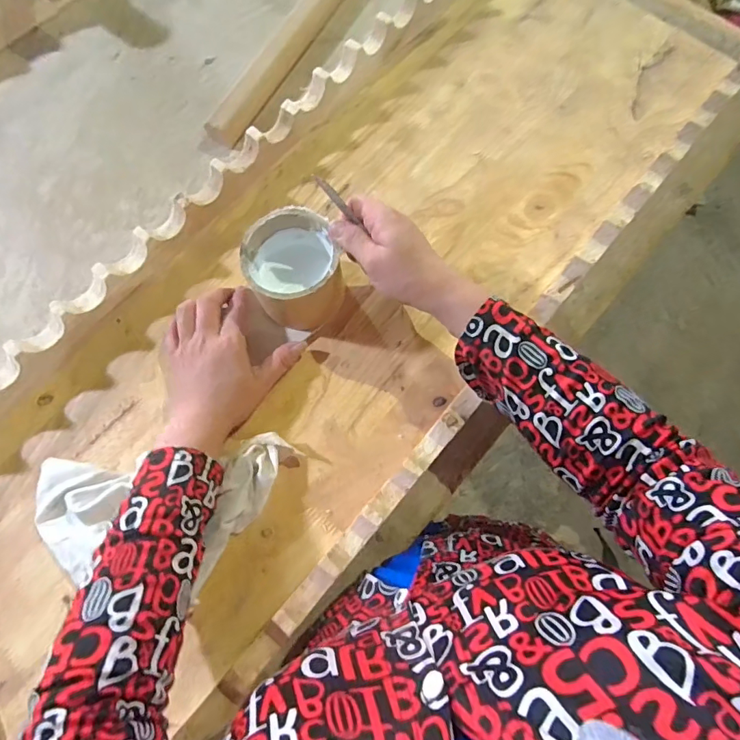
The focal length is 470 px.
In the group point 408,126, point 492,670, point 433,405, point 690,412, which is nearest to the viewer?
point 492,670

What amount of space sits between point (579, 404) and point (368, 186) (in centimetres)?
32.2

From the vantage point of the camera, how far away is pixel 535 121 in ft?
1.718

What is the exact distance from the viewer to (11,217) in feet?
1.771

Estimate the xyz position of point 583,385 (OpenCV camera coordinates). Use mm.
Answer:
(159, 11, 346)

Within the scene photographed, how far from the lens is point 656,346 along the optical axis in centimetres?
147.4

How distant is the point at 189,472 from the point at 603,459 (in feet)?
1.029

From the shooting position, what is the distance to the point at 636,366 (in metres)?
1.464

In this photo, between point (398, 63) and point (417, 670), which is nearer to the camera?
point (417, 670)

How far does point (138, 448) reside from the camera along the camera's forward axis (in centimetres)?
44.0

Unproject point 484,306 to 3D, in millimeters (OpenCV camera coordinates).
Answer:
(90, -49, 365)

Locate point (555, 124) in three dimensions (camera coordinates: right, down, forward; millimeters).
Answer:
(207, -274, 522)

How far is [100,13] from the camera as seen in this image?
1.991ft

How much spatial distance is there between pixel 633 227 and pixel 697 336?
124.8 centimetres

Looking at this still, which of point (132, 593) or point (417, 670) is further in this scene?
point (132, 593)

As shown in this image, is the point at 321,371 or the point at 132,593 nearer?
the point at 132,593

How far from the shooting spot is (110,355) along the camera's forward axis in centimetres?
47.1

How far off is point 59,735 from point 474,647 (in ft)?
0.741

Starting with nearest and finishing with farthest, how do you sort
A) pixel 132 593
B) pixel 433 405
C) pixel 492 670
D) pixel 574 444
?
pixel 492 670 → pixel 132 593 → pixel 574 444 → pixel 433 405

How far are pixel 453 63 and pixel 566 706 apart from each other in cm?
61.8

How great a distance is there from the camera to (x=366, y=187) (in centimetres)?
51.1

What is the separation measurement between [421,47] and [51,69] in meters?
0.460

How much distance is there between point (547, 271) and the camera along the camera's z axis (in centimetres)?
47.6
